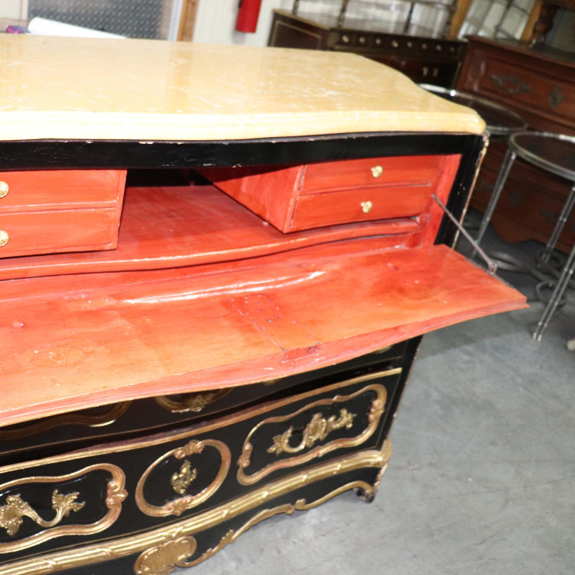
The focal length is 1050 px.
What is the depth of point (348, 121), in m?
1.73
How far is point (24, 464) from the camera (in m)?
1.66
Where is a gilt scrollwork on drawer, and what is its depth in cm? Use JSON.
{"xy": [311, 431], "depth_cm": 205.4}
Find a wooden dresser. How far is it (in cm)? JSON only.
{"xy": [371, 46], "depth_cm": 408.6}
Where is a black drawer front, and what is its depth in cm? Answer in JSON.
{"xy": [102, 422], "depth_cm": 170.7}
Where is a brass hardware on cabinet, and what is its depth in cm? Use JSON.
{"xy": [11, 517], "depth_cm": 171.2}
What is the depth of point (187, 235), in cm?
179.0
